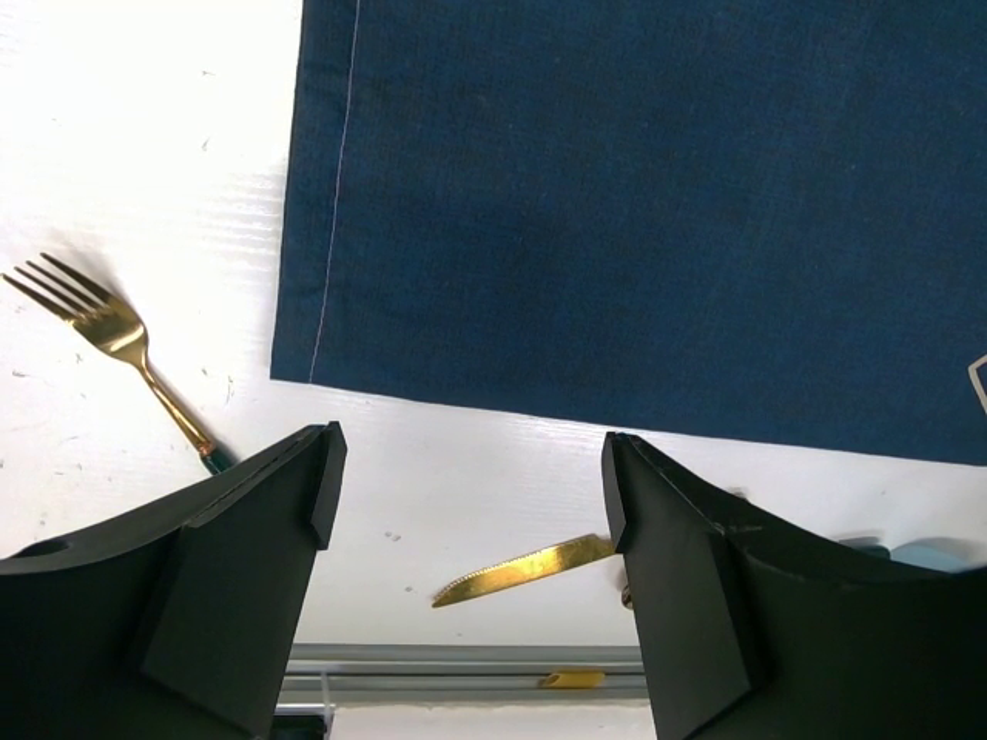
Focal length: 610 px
Prompt: Determine the axial distance between the fingertips and the gold knife at (580, 551). Tell me briefly.
Response: Close to 6.6 cm.

Prompt: Which way to the gold knife at (580, 551) from the tool tip, left or right? Tell me briefly.
Response: Right, judging by the image.

